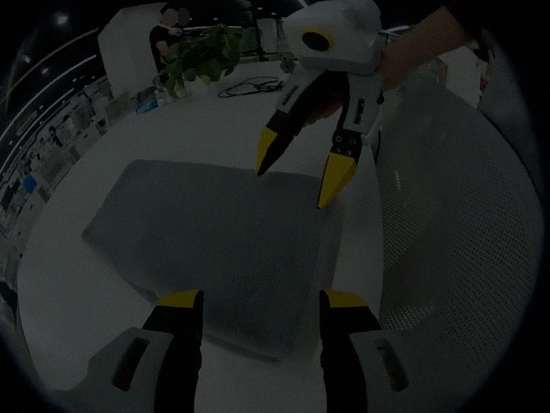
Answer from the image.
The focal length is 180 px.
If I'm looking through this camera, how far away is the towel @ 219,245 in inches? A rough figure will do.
It's roughly 6 in from the lens.
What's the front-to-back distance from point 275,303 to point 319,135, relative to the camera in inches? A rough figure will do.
Around 7 in deeper.
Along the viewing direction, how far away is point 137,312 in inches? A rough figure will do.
I'd estimate 5 in.
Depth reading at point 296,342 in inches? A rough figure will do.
I'd estimate 4 in.
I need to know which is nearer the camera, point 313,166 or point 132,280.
Point 132,280, I think.
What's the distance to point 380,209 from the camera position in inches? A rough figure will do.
Maybe 8 in.
